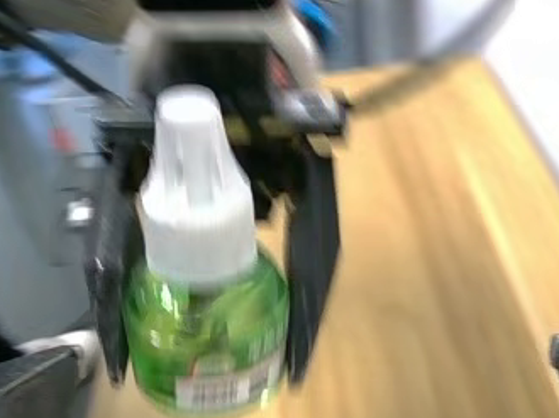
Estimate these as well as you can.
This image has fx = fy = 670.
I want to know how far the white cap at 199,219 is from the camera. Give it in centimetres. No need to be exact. 14 centimetres.
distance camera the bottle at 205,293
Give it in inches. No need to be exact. 6 inches.
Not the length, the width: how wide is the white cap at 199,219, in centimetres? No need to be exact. 2 centimetres.
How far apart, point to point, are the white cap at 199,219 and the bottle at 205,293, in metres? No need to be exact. 0.02 metres.
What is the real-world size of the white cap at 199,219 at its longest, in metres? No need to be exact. 0.04 metres.
